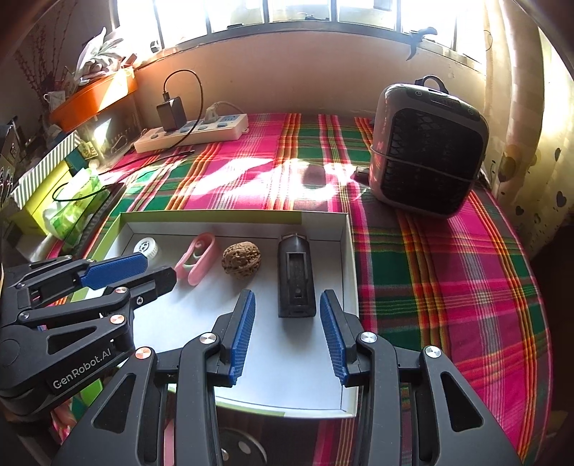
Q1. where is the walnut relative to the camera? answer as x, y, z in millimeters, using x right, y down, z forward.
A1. [-32, 13, 163]

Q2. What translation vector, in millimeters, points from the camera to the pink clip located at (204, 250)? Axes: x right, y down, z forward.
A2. [-71, 8, 187]

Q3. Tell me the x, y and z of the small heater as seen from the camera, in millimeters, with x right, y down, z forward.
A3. [126, -90, 148]

